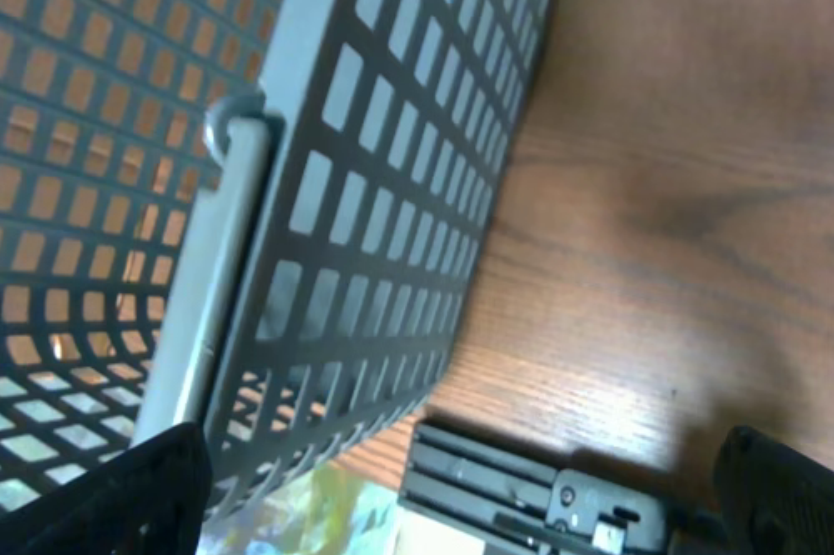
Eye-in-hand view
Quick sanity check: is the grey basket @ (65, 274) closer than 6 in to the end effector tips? No
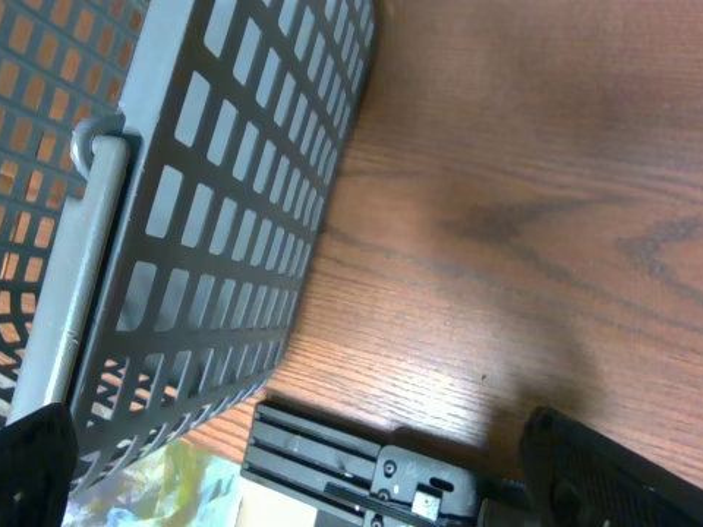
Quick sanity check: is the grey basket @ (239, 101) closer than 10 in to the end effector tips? Yes
